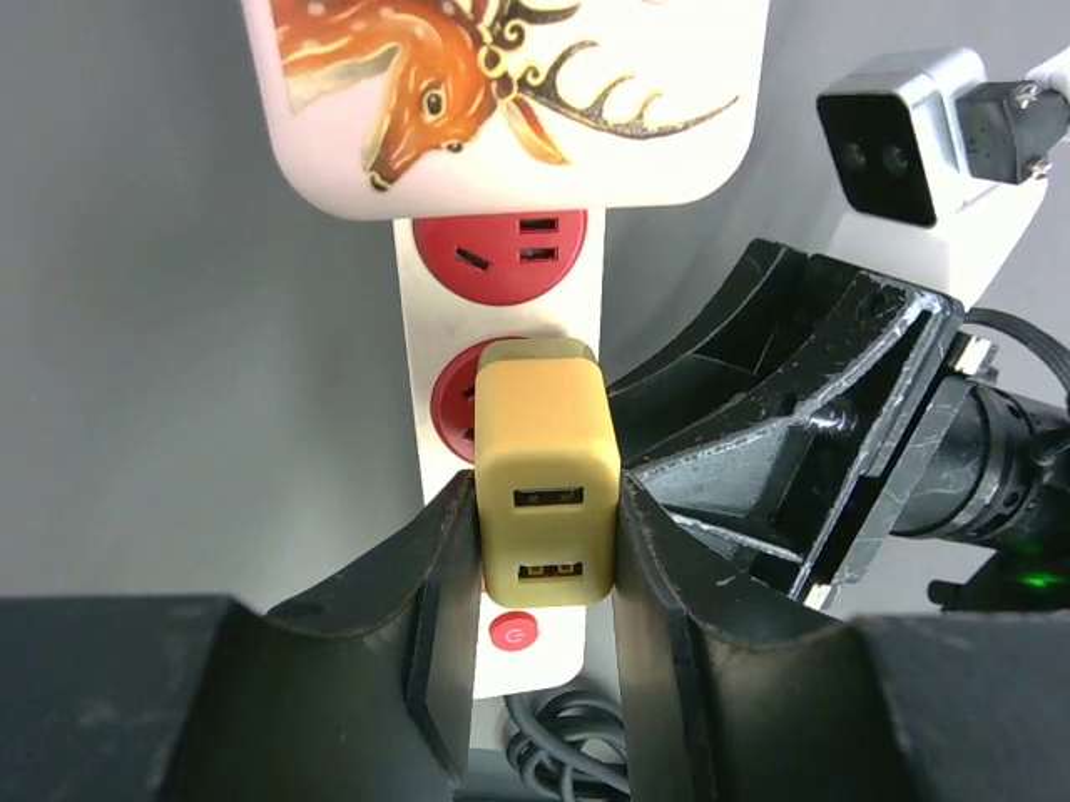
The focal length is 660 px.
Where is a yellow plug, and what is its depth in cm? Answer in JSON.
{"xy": [547, 458], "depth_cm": 11.8}
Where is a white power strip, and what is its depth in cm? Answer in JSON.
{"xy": [529, 650], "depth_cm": 18.1}
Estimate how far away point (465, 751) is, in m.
0.116
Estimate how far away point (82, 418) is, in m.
0.189
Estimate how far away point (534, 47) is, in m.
0.099
